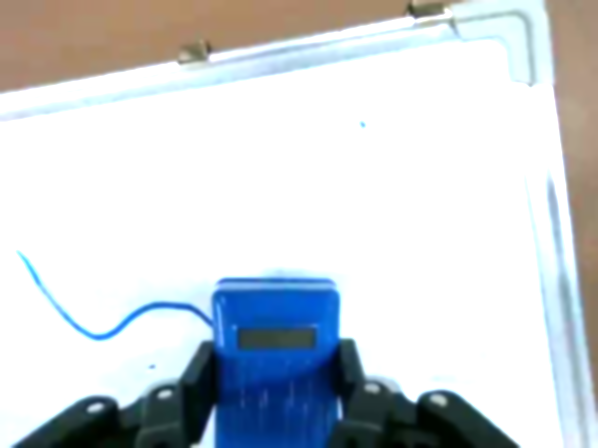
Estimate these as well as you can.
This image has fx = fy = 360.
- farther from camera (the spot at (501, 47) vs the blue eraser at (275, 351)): the spot at (501, 47)
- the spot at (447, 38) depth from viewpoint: 7.0 inches
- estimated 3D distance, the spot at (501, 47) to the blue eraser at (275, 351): 7.1 inches
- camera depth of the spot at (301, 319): 5.5 inches
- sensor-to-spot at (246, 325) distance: 5.5 inches
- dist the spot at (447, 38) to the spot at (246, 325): 6.5 inches
